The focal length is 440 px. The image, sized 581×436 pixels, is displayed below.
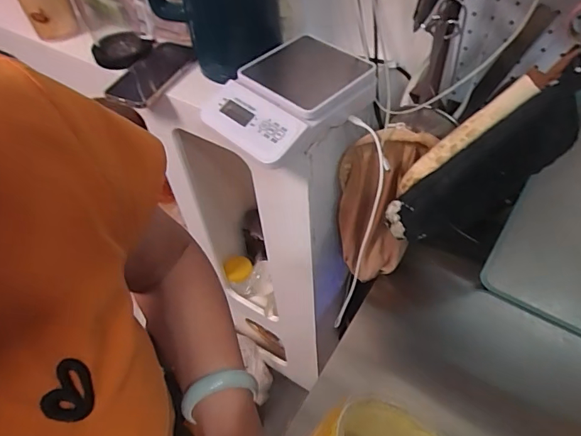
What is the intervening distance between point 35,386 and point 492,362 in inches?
34.86

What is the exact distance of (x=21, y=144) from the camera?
0.680 ft

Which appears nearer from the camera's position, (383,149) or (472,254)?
(383,149)

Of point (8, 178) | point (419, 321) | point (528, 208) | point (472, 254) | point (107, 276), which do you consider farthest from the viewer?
point (419, 321)

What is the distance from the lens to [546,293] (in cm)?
62.8

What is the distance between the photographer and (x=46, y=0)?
79.6 centimetres

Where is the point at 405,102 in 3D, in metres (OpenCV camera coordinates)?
(0.171, -0.171, 0.639)

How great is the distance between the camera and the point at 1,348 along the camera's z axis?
199 millimetres

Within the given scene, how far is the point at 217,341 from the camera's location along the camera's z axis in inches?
15.61

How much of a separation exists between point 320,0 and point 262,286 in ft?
2.38

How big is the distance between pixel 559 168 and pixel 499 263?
18.5 cm

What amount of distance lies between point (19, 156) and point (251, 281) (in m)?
1.00

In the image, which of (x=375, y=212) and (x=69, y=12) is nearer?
(x=375, y=212)

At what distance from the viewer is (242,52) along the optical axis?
74.1 cm

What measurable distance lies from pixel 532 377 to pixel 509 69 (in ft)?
1.97

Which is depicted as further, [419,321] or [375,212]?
[419,321]

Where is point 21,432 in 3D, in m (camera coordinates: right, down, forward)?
(-0.119, 0.095, 0.204)

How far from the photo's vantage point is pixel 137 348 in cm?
27.7

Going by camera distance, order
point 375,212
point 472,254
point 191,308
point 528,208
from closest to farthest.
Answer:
point 191,308 < point 528,208 < point 375,212 < point 472,254

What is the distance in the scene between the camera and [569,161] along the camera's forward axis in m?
0.50

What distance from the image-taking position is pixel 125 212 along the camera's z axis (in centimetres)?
25.8

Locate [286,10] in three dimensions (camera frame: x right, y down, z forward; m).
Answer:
(-0.006, -0.373, 0.791)

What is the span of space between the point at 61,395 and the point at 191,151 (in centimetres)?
71.1
